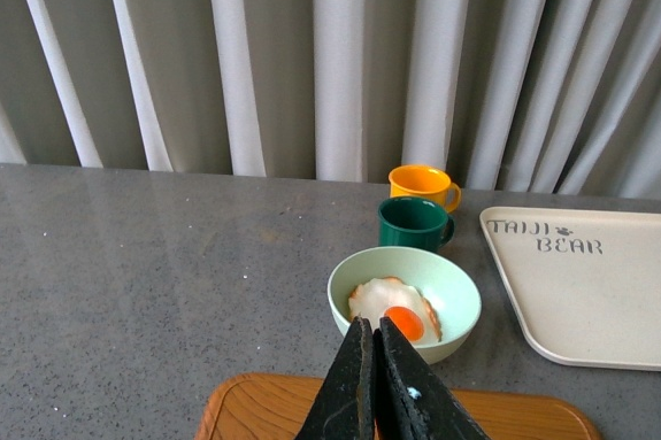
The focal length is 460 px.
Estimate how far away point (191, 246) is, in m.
0.55
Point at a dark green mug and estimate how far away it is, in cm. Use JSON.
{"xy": [412, 216], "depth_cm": 52.2}
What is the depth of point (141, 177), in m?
0.71
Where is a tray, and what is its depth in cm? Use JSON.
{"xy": [600, 285], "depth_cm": 49.5}
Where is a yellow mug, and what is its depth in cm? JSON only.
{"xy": [424, 182], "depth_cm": 60.1}
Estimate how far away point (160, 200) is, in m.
0.65
